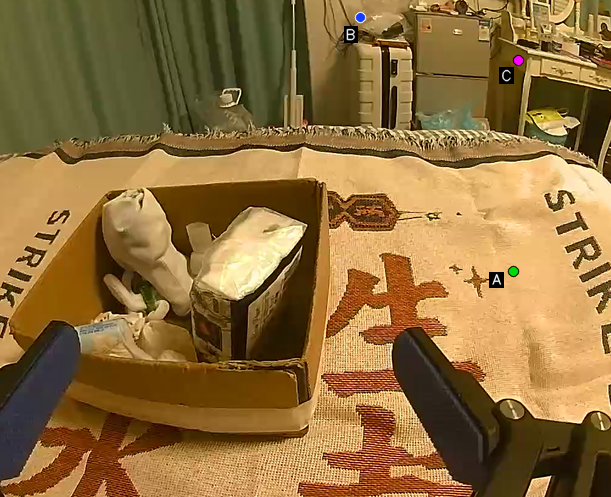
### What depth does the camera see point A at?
36.6 cm.

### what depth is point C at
150.9 cm.

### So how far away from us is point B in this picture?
163.6 cm.

